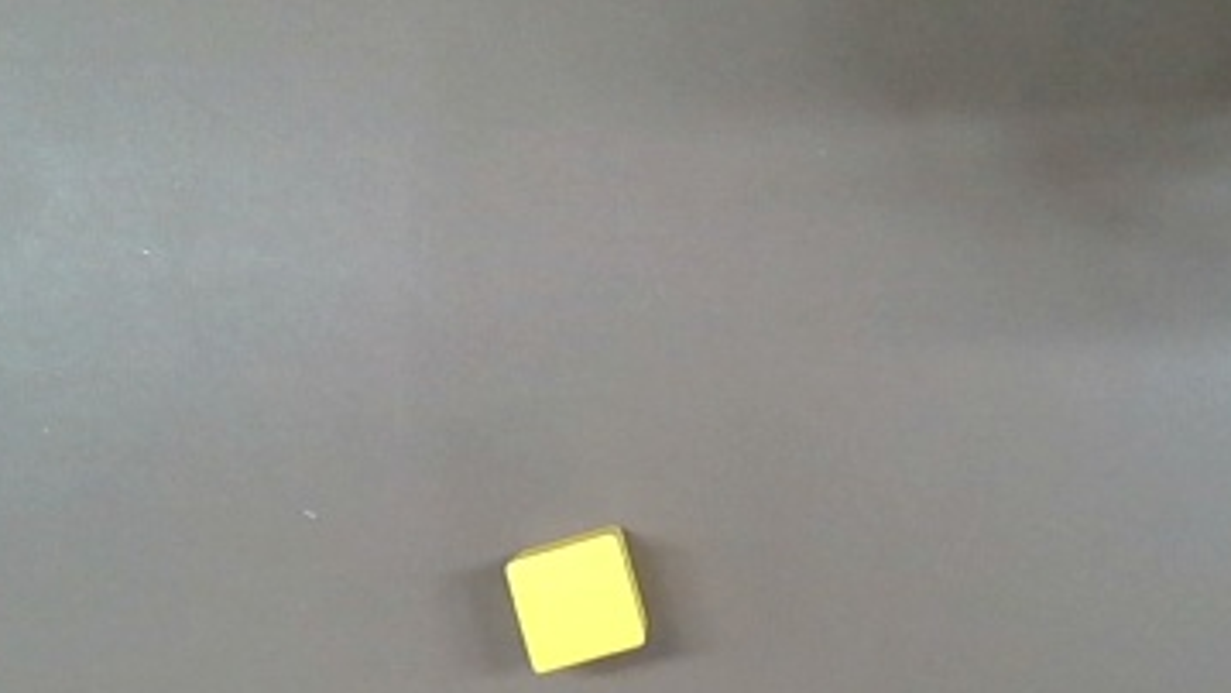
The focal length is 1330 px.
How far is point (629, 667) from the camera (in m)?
0.607
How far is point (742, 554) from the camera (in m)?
0.605
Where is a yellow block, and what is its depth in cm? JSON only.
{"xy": [577, 588], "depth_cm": 56.1}
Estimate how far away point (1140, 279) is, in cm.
59.7
